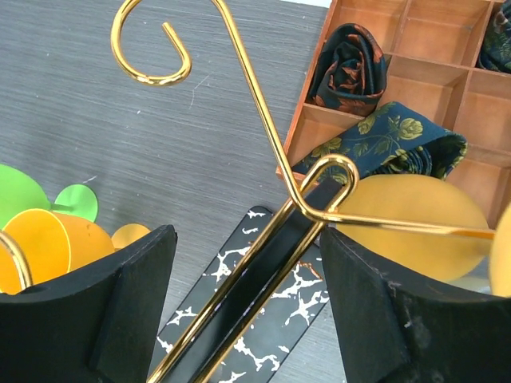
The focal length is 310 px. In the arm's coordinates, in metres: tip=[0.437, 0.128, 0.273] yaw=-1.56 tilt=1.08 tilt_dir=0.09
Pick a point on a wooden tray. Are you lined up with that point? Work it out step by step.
Wooden tray: pixel (429, 39)
Spot straight below the gripper: (282, 248)
Error right in the picture ≈ 0.196 m
Error up in the picture ≈ 0.259 m
Picture right, in the arm's axes = (cos(yaw), sin(yaw)) = (cos(-1.56), sin(-1.56)) = (0.011, -1.000)
Picture up, in the arm's axes = (-sin(yaw), cos(yaw)) = (1.000, 0.011)
Move = error right · picture right + error up · picture up = 0.196 · (0.011, -1.000) + 0.259 · (1.000, 0.011) = (0.261, -0.193) m
Target = tip + move = (0.437, 0.128) + (0.261, -0.193) = (0.698, -0.065) m
Length of the move = √(0.261² + (-0.193)²) = 0.325 m
Lined up (within 0.02 m)? 0.325 ≥ 0.02, so no
